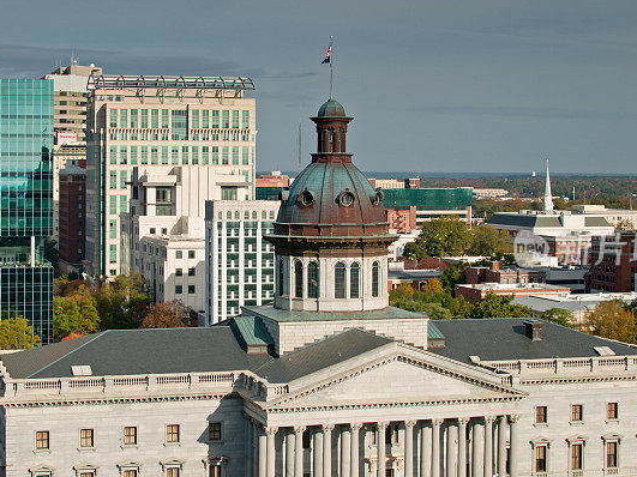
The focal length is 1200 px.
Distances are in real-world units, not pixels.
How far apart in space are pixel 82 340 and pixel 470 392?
25048 millimetres

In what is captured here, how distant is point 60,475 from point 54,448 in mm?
1586

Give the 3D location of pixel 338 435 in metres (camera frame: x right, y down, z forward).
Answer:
(1.21, 11.72, 71.12)

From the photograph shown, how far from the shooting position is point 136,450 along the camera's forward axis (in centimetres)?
7031

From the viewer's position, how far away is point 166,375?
7049cm

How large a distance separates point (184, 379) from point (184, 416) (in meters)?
2.21

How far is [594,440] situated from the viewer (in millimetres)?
77872

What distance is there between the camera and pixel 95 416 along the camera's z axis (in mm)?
69538

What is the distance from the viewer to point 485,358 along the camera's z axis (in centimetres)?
7793

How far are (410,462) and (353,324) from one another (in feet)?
32.2

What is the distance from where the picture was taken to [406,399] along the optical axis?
2759 inches

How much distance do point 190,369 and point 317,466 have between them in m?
9.95

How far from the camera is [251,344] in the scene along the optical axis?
7533 cm

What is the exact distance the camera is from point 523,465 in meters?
76.2

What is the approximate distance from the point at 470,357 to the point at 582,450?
956 centimetres

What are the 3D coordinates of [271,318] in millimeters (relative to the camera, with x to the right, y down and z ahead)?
(-2971, 5066, 76050)

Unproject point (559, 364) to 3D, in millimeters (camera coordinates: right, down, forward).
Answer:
(15406, 8090, 76811)

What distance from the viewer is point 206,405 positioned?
234 ft
